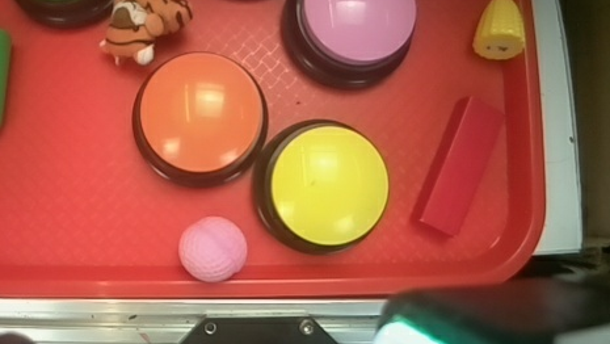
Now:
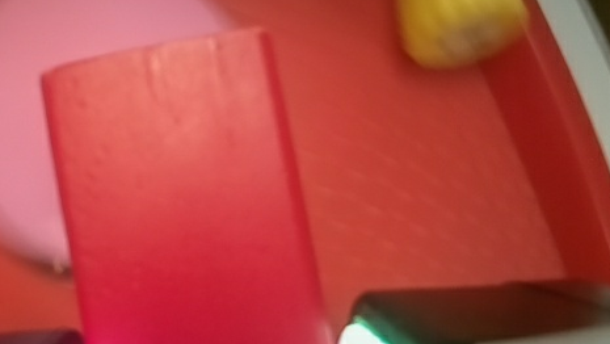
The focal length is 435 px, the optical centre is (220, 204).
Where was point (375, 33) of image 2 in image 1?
[462, 35]
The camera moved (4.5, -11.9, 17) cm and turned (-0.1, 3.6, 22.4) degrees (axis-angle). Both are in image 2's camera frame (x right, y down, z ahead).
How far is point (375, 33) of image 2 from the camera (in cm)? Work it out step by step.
Same point in image 1: (462, 35)
Lens distortion: too large to triangulate
Estimated depth ≈ 13.8 cm
